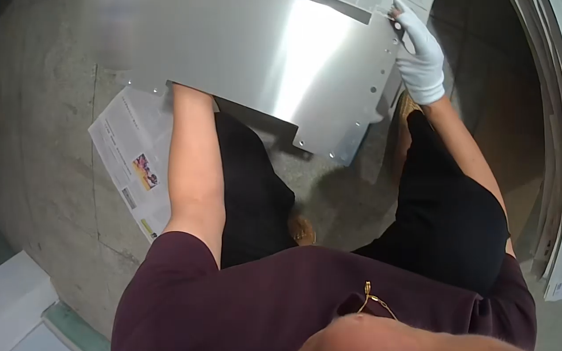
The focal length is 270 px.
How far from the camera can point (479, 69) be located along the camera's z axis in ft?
1.67

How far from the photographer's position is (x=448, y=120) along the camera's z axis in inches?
13.54

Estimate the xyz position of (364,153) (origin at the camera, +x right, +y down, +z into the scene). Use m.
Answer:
(0.206, -0.053, 0.650)

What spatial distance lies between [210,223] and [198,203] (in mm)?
32

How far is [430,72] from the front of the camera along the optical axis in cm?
32.5

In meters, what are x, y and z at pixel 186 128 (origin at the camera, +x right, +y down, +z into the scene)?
(-0.138, -0.068, 0.380)

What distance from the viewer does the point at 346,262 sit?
0.800 ft

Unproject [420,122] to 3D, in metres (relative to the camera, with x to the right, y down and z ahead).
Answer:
(0.225, -0.083, 0.391)

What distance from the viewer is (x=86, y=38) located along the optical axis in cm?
77.4

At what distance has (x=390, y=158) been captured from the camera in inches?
24.43

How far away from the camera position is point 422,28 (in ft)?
1.00

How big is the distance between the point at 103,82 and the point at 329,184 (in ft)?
2.77

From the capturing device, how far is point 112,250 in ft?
3.43

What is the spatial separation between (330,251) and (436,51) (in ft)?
1.02

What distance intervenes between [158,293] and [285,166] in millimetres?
545

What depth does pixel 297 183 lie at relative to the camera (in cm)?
72.7
